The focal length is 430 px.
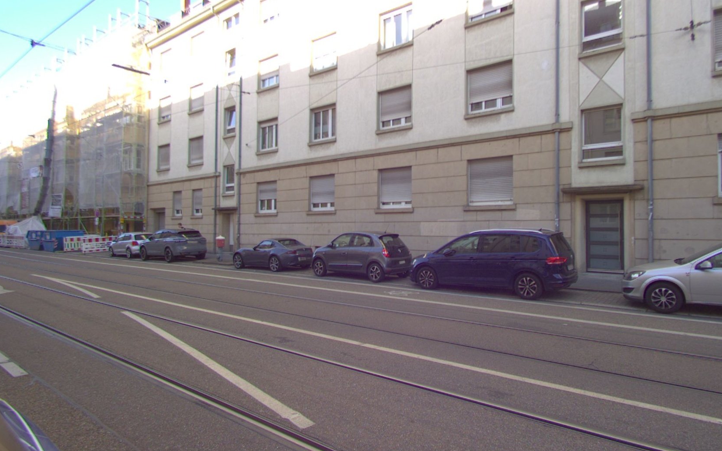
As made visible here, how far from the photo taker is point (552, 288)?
392 inches

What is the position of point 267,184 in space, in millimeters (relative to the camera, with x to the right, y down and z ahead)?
(-4949, -2114, 23233)

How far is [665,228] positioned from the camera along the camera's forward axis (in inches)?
460

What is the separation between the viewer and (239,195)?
80.0 ft

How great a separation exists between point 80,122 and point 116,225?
1326cm

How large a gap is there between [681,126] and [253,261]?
48.6 feet

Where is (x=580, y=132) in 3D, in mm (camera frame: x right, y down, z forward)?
(6771, -2803, 13135)

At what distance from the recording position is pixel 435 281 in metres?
11.7

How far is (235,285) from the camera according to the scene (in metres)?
12.2

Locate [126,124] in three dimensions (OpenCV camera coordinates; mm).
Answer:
(-16201, -6799, 30470)

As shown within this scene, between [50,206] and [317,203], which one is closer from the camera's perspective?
[317,203]

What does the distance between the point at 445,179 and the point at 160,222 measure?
23696 mm

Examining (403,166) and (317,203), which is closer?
(403,166)

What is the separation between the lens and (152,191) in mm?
31259

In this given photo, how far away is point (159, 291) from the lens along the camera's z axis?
35.6 ft

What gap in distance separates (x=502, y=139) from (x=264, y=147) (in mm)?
13590

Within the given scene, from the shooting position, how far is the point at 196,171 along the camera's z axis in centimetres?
2754

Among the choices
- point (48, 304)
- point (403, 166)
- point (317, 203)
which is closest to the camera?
point (48, 304)

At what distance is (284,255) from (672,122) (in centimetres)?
1292

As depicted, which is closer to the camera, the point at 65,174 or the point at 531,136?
the point at 531,136

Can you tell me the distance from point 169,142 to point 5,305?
2297 cm

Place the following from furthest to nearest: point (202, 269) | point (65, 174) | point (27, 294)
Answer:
1. point (65, 174)
2. point (202, 269)
3. point (27, 294)

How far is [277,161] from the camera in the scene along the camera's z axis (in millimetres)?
22444
